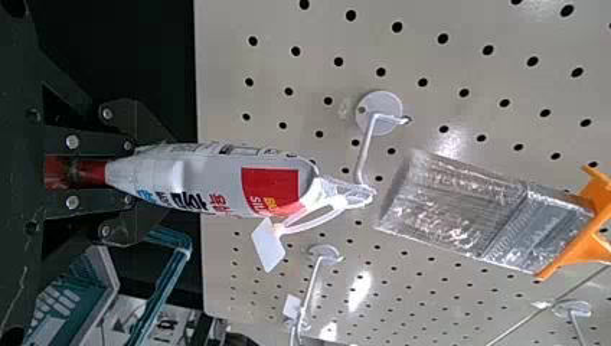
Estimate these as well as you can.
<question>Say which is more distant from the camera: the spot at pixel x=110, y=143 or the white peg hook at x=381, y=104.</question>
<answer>The white peg hook at x=381, y=104.</answer>
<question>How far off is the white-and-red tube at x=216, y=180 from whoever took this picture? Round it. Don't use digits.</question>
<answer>Eleven centimetres.</answer>
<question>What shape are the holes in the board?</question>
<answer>The holes in the board are round.</answer>
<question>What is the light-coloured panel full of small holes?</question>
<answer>A pegboard.</answer>
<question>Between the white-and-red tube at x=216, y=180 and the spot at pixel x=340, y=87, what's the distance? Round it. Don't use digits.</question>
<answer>Fourteen centimetres.</answer>
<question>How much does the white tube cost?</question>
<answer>I can't tell the tube's price from this photo.</answer>
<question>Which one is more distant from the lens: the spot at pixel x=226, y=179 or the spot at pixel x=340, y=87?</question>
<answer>The spot at pixel x=340, y=87.</answer>
